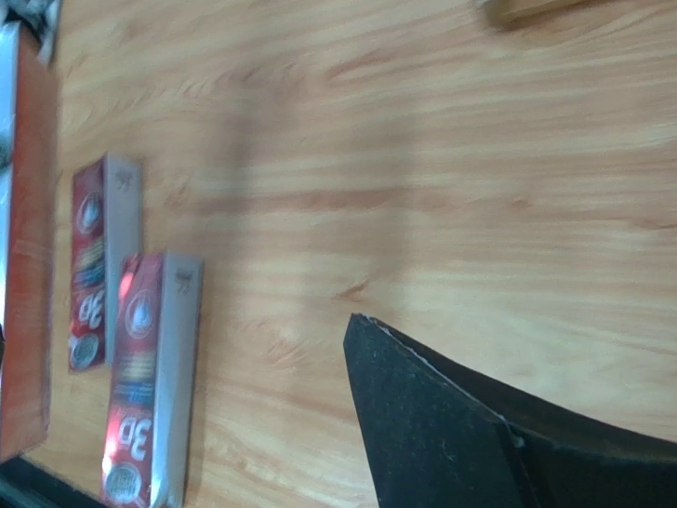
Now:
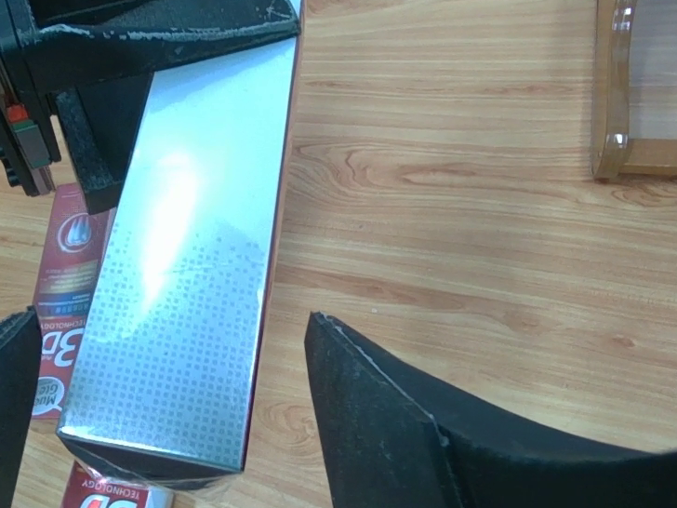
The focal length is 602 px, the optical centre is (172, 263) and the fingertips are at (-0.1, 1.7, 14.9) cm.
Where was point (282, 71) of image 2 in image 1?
[0, 193]
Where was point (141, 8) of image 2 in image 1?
out of view
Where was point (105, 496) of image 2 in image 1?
[133, 418]
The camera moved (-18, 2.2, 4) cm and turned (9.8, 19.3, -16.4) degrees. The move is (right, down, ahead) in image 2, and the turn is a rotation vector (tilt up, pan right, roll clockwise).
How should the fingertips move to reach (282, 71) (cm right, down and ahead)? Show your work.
In image 1: (0, 193)
Lens distortion: small
Corrected for the turn = (0, 193) rotated by (-9.8, -19.3, 16.4) degrees = (-228, 208)
Disparity in x = -228 - 282 = -510 px
Pixels from centre = -228 - 172 = -400 px
Depth = (focal length × move right - pixels from centre × move ahead) / disparity = (602 × (-18) - (-400) × 4) / (-510) = (-10836 - (-1600)) / (-510) = -9236 / (-510) = 18.1 cm
Right of the camera = (x - centre x) × depth / focal length = (282 - 172) × 18.1 / 602 = 3.3 cm
Down from the camera = (y - centre y) × depth / focal length = (71 - 263) × 18.1 / 602 = -5.8 cm
From the fingertips = (right, down, depth) - fingertips = (3.3, -5.8, 18.1) - (-0.1, 1.7, 14.9) = (3.4, -7.5, 3.2) cm
Between the fingers? no
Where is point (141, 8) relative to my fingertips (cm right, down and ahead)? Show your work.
In image 1: out of view, so can't triangulate
Estimated depth ≈ 17.5 cm
Right of the camera = (x - centre x) × depth / focal length = (141 - 172) × 17.5 / 602 = -0.9 cm
Down from the camera = (y - centre y) × depth / focal length = (8 - 263) × 17.5 / 602 = -7.4 cm
From the fingertips = (right, down, depth) - fingertips = (-0.9, -7.4, 17.5) - (-0.1, 1.7, 14.9) = (-0.8, -9.1, 2.6) cm
Between the fingers? no
